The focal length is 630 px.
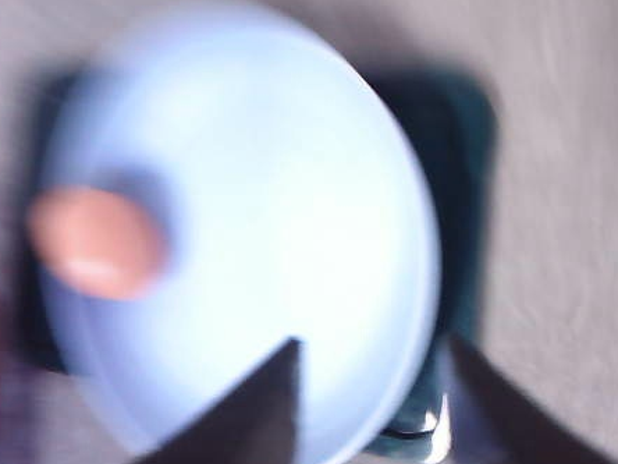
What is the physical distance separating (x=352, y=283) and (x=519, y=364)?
70mm

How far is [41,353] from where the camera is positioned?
34.8cm

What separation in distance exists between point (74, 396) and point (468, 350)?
279mm

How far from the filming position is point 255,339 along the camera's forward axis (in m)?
0.279

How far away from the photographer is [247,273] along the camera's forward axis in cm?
27.7

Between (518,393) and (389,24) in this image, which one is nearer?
(518,393)

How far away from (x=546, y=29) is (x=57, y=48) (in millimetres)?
240

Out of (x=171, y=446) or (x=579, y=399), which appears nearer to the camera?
(x=171, y=446)

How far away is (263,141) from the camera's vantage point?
261 millimetres

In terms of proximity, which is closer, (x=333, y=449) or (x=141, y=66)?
(x=333, y=449)

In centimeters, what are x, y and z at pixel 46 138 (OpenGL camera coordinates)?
(-13.3, 4.8, -33.7)

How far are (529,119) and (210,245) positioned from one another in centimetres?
14.6

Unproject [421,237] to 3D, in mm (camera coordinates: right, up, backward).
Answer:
(37, -2, -208)

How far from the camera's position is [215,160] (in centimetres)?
27.6

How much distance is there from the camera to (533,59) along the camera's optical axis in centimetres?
22.0

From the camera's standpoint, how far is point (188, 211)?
0.943 feet

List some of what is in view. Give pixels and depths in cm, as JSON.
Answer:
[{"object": "egg", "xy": [96, 240], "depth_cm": 27.8}]

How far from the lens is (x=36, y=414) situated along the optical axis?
357 millimetres
